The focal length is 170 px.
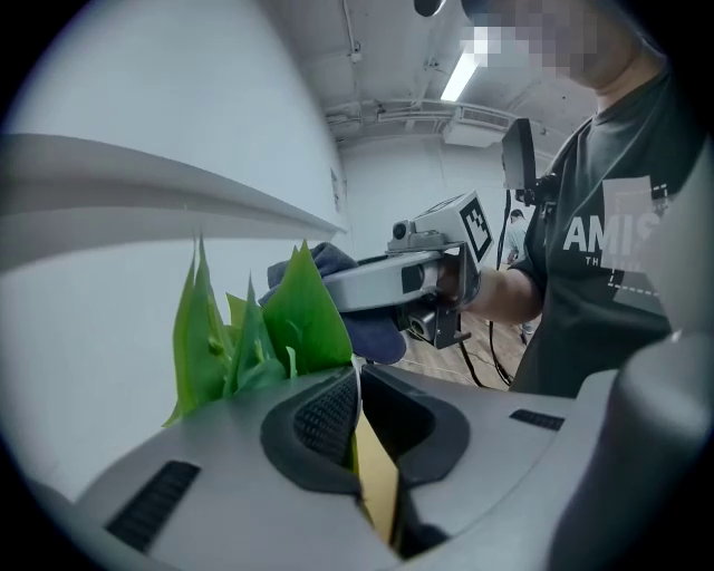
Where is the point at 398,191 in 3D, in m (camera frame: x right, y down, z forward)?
(0.664, -1.496, 2.464)

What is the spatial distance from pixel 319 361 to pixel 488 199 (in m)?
3.436

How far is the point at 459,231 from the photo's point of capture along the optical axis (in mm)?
126

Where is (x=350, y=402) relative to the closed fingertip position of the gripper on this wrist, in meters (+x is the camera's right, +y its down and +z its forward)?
(-0.012, 0.020, -0.019)

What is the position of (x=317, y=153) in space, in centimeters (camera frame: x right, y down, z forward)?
(-36.9, -120.4, 129.4)

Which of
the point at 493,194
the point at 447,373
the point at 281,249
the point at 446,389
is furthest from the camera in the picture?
the point at 493,194

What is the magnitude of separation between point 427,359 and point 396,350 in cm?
178.1

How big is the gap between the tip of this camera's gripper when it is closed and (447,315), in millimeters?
93

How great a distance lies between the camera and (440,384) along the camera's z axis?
0.233 feet

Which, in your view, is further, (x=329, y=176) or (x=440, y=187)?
(x=440, y=187)

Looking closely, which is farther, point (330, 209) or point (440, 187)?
point (440, 187)

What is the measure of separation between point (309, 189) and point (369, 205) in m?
1.686

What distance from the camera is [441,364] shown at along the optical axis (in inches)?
58.60

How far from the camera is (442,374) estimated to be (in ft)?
4.478

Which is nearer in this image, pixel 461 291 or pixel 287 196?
pixel 461 291

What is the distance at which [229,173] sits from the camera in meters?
0.382

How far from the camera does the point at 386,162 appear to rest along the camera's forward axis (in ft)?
7.820

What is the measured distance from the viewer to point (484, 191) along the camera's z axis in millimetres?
2231

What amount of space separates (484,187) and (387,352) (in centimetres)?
342.9

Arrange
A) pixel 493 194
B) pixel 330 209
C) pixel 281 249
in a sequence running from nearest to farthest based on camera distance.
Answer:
pixel 281 249 → pixel 330 209 → pixel 493 194

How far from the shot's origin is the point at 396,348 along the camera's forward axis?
0.455ft

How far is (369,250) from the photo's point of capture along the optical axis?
8.897 ft

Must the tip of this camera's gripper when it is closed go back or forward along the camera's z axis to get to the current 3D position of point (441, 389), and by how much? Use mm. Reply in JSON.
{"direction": "back", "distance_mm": 45}

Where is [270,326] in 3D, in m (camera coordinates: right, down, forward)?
(-0.059, 0.029, 0.104)

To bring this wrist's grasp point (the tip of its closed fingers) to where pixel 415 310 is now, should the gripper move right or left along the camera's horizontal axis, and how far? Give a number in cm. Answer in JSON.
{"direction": "right", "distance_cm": 5.0}

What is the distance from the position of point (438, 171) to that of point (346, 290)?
3188 mm

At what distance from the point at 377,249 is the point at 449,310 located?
2618mm
